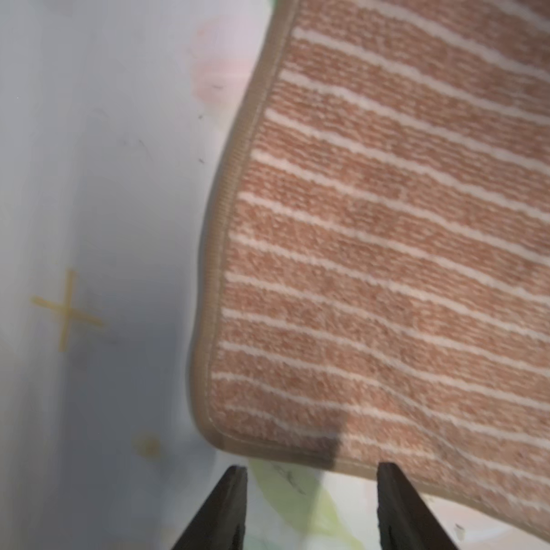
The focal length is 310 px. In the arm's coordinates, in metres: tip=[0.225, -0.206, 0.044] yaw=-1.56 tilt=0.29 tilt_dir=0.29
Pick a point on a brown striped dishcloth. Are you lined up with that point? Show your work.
Brown striped dishcloth: at (482, 304)
Spot straight below the gripper: (321, 404)
Offset right in the image ≈ 0.059 m
Offset up in the image ≈ 0.039 m
Image right, in the arm's axes = (cos(yaw), sin(yaw)) = (cos(-1.56), sin(-1.56)) = (0.011, -1.000)
Image up, in the arm's axes = (-sin(yaw), cos(yaw)) = (1.000, 0.011)
Move = offset right · image right + offset up · image up = 0.059 · (0.011, -1.000) + 0.039 · (1.000, 0.011) = (0.040, -0.059) m
Goal = tip + move = (0.225, -0.206) + (0.040, -0.059) = (0.265, -0.265) m
Length of the move = √(0.040² + (-0.059)²) = 0.071 m
Lined up (within 0.02 m)? 0.071 ≥ 0.02, so no
